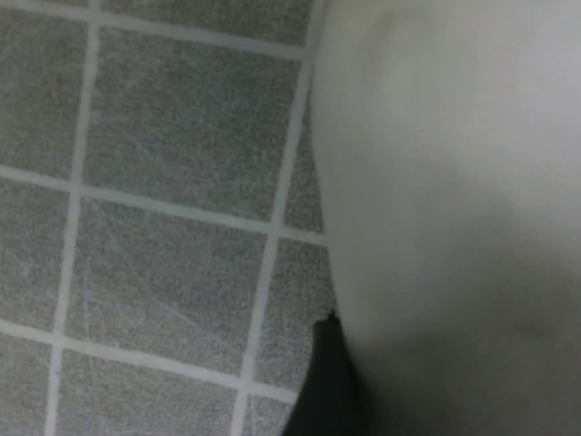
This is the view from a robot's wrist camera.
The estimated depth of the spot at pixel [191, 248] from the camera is 144 mm.
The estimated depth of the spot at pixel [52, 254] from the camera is 149 mm.
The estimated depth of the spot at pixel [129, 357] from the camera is 151 mm.
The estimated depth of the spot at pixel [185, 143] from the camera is 140 mm.
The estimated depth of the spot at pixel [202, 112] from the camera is 138 mm.
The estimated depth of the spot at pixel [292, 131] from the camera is 136 mm.
